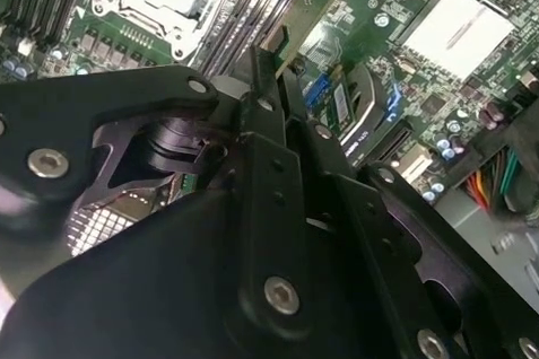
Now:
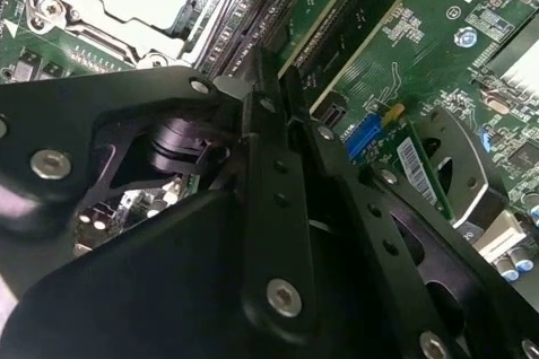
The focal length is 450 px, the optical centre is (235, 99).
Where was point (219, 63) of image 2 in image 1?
[219, 37]
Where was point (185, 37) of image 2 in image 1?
[197, 19]
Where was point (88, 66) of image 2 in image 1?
[131, 38]
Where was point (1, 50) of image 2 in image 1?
[72, 27]
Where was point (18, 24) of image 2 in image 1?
[85, 9]
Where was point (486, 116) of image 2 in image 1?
[401, 75]
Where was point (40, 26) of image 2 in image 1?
[100, 11]
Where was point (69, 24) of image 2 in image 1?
[121, 9]
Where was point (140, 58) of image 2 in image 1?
[167, 32]
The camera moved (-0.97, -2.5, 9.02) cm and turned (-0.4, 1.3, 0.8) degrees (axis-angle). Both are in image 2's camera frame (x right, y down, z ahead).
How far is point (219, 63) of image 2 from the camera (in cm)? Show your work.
Same point in image 1: (219, 37)
Lens distortion: small
Without the rotation = (219, 37) rotated by (0.4, -1.3, -0.8) degrees = (208, 34)
Shift in y = 34 - 63 = -29 px
Pixels from centre = 34 - 99 = -65 px
Depth = (focal length * move down - pixels from centre * move ahead) / shift = (450 * (-2.5) - (-65) * 9.02) / (-29) = (-1125 - (-586.3)) / (-29) = -538.7 / (-29) = 18.6 cm
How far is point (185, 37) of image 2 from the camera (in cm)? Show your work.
Same point in image 1: (197, 19)
Lens distortion: small
Without the rotation = (197, 19) rotated by (0.4, -1.3, -0.8) degrees = (186, 16)
Shift in y = 16 - 37 = -21 px
Pixels from centre = 16 - 99 = -83 px
Depth = (focal length * move down - pixels from centre * move ahead) / shift = (450 * (-2.5) - (-83) * 9.02) / (-21) = (-1125 - (-748.66)) / (-21) = -376.34 / (-21) = 17.9 cm
